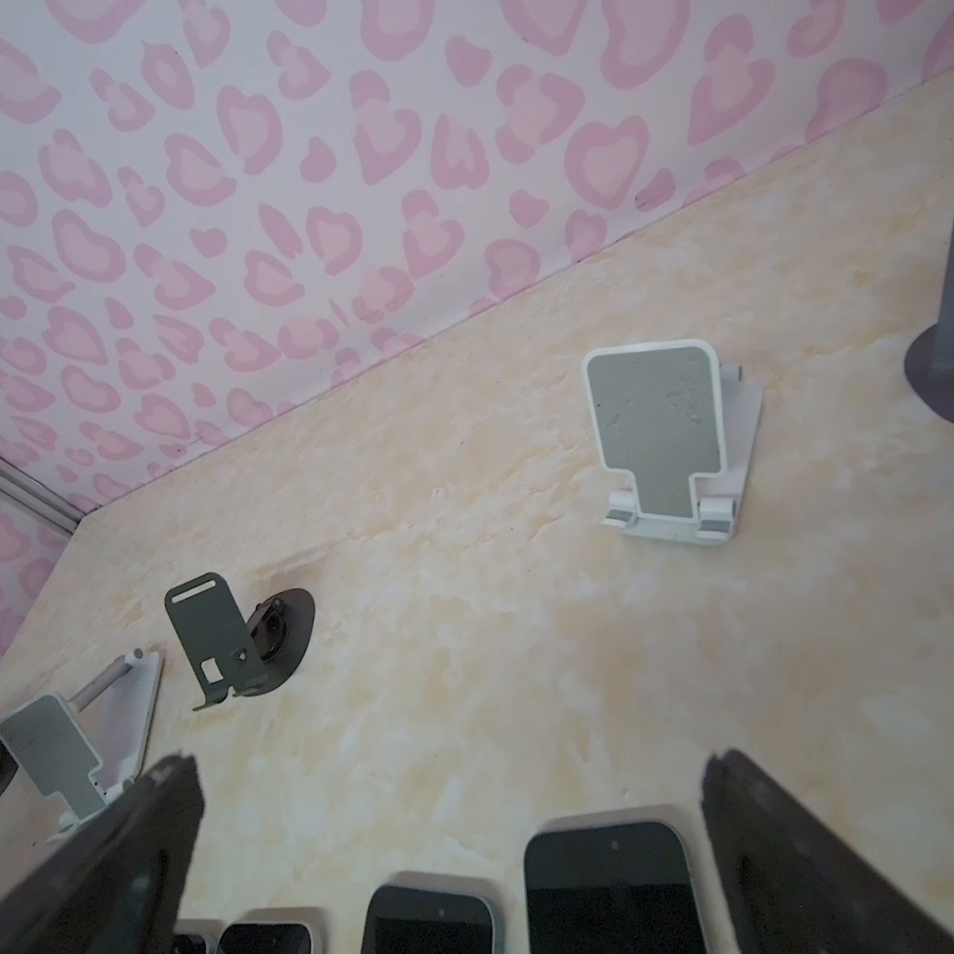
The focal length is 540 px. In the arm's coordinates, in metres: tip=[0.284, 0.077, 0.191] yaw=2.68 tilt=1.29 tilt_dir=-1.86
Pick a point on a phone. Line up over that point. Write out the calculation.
Phone: pixel (607, 879)
Where the gripper would land: (680, 917)
Gap right in the picture ≈ -0.025 m
Gap up in the picture ≈ 0.013 m
Picture right, in the arm's axes = (cos(yaw), sin(yaw)) = (cos(2.68), sin(2.68)) = (-0.895, 0.445)
Picture up, in the arm's axes = (-sin(yaw), cos(yaw)) = (-0.445, -0.895)
Move = gap right × picture right + gap up × picture up = -0.025 × (-0.895, 0.445) + 0.013 × (-0.445, -0.895) = (0.017, -0.023) m
Target = tip + move = (0.284, 0.077) + (0.017, -0.023) = (0.301, 0.054) m
Length of the move = √(0.017² + (-0.023)²) = 0.029 m
Already lined up (within 0.02 m)? 0.029 ≥ 0.02, so no
